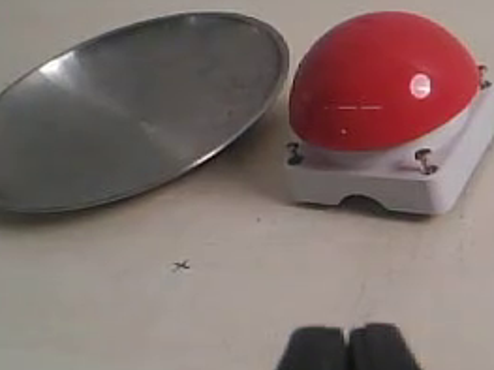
the red button how wide
(Unit: centimeters) Tell me briefly.
=> Somewhere near 8.8 cm.
